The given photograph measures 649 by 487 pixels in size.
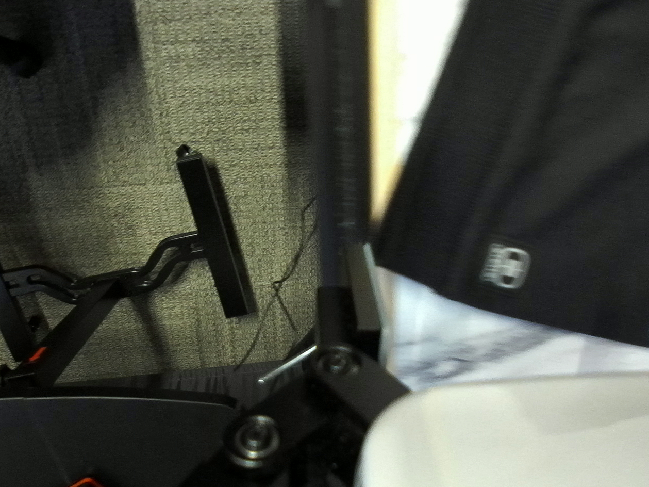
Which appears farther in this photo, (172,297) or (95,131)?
(172,297)

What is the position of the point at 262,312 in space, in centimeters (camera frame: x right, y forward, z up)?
(-14.4, 123.9, -16.0)

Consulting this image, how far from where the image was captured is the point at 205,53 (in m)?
1.01

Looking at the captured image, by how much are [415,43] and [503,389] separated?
5.36 inches

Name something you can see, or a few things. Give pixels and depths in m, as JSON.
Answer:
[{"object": "black rail", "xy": [340, 112], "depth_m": 0.201}]

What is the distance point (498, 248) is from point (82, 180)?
1033 mm

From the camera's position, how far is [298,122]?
3.540 feet

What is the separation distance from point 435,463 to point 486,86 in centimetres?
15.0

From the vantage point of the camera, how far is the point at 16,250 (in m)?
1.12

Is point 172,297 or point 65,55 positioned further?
point 172,297

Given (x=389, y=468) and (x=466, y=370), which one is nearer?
(x=389, y=468)

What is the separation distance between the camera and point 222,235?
42.72 inches

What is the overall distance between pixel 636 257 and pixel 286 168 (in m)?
0.92

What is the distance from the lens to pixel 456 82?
18.8cm

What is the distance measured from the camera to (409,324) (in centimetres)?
22.9

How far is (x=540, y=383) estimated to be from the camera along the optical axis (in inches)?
3.22

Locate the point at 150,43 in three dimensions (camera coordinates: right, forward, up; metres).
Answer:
(-0.321, 0.991, 0.367)

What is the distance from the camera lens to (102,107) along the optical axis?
1.02 metres
